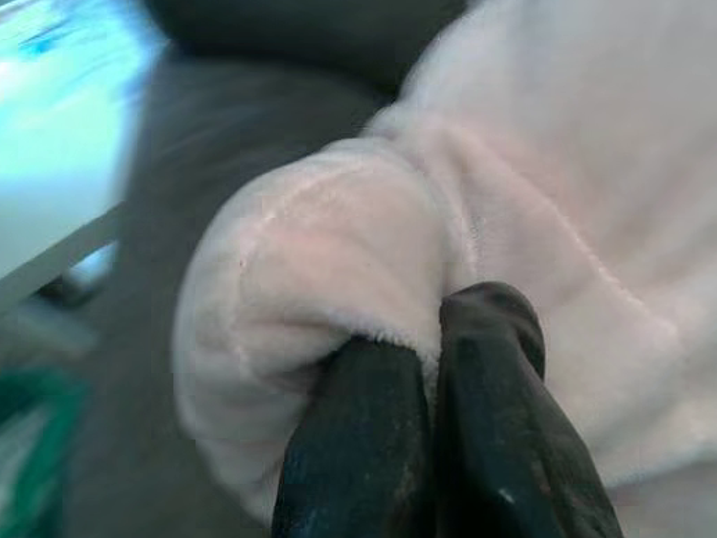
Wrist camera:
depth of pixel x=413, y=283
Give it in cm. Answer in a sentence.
I'd say 7.8 centimeters.
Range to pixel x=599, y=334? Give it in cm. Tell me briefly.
9.6 centimeters, roughly.
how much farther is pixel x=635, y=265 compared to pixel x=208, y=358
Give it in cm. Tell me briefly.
Around 2.7 centimeters, I think.
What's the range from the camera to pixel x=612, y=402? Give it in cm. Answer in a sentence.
Pixel x=612, y=402 sits about 9.1 centimeters away.
